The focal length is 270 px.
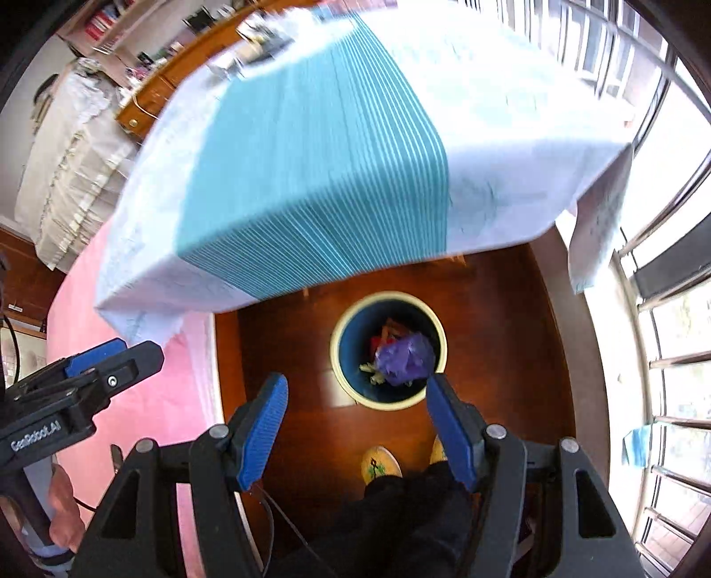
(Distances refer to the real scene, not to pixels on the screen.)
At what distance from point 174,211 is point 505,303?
78.9 cm

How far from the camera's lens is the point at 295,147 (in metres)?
0.179

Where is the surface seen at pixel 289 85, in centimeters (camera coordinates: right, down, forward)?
(-7.4, -23.8, 21.5)

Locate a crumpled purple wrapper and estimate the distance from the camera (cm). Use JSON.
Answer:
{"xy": [404, 360], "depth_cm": 57.7}

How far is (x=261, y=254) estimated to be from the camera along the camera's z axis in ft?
0.704

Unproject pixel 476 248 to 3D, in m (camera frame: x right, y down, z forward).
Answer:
(0.124, -0.059, 0.258)

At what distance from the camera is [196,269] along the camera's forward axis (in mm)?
219

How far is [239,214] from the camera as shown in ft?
0.587

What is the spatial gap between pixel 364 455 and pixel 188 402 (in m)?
0.507

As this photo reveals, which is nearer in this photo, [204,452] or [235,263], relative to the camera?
[204,452]

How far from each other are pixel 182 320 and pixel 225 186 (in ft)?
0.975

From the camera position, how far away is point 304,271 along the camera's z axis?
255mm

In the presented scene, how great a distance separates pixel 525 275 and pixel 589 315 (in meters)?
0.346

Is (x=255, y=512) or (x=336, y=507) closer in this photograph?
(x=255, y=512)

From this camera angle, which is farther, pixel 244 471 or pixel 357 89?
pixel 357 89

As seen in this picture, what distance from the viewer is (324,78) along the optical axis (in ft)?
0.656

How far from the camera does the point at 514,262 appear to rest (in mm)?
716

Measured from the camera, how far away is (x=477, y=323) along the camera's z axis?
0.722 m
